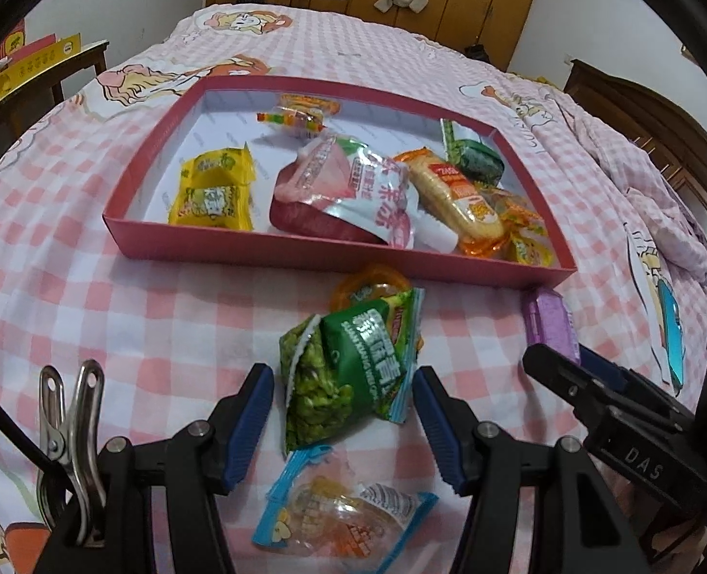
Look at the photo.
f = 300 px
Can you measure pixel (509,362) to pixel (402,129) (cm)?
21.3 cm.
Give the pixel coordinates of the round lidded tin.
Not found.
which is deeper the green pea snack bag seen at (348,375) or pixel (349,203)
Pixel (349,203).
Do you see a red shallow box anywhere? Return a boolean.
True
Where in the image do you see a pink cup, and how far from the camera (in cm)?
Not in this picture.
